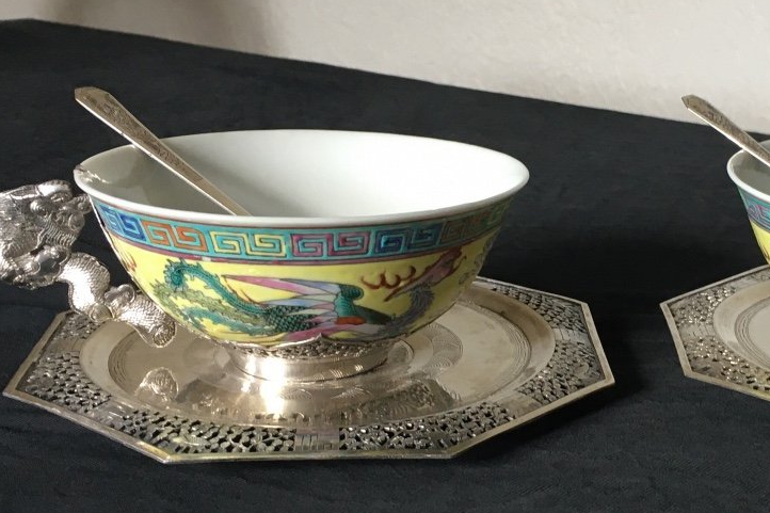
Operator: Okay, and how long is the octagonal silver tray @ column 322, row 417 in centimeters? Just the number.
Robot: 16.0
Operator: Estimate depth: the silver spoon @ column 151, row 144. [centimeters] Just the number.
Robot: 52.3
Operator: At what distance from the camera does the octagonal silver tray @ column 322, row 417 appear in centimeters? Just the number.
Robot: 49.6
